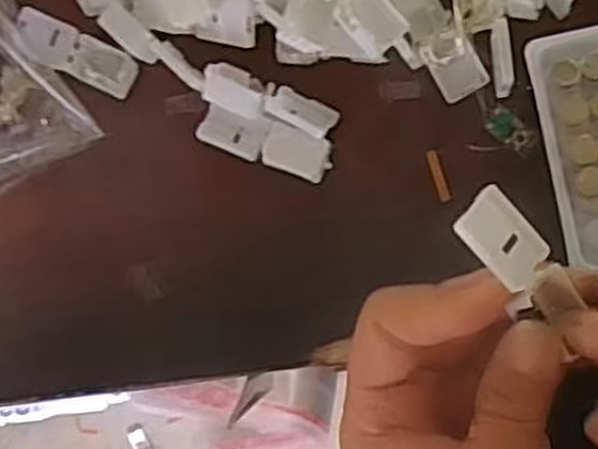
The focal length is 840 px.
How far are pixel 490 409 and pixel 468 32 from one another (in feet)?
0.533

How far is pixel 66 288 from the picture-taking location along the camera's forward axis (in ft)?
1.244

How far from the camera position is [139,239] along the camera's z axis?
0.370 m

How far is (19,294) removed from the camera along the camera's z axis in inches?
15.13

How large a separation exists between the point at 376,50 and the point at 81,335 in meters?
0.174

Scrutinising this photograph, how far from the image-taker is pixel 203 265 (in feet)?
1.183

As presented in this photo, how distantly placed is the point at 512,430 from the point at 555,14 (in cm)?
18.5

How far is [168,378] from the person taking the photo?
1.169 feet

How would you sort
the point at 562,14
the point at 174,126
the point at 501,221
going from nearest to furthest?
the point at 501,221 → the point at 562,14 → the point at 174,126

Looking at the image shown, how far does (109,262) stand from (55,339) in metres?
0.040

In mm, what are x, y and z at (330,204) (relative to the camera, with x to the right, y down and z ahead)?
(14, -8, 350)

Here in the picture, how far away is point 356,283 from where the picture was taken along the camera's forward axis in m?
0.342

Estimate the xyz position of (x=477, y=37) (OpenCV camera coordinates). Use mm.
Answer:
(73, -76, 339)

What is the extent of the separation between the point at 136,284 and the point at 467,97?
16.0 centimetres

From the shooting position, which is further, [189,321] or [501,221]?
[189,321]

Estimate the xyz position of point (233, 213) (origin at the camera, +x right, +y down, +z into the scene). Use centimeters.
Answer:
(-2.6, -0.4, 36.1)

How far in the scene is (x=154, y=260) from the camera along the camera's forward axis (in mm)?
367

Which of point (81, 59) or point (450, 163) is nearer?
point (450, 163)

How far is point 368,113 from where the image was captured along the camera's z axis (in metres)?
0.352

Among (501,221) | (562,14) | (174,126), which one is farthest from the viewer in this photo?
(174,126)

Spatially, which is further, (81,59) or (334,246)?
(81,59)

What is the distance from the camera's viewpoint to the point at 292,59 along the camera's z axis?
0.356m

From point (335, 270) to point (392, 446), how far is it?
4.23 inches
